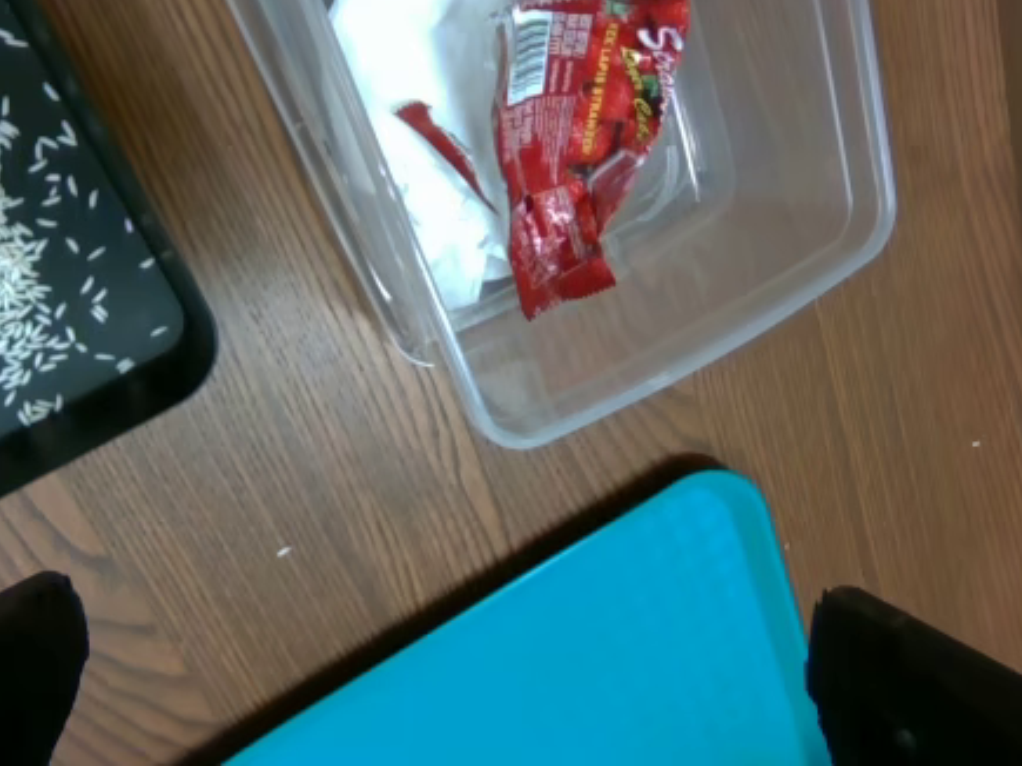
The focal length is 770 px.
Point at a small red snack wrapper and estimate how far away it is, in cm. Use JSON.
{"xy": [595, 45], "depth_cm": 26.7}
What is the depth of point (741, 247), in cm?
34.6
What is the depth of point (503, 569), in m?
0.386
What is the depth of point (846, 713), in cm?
8.7
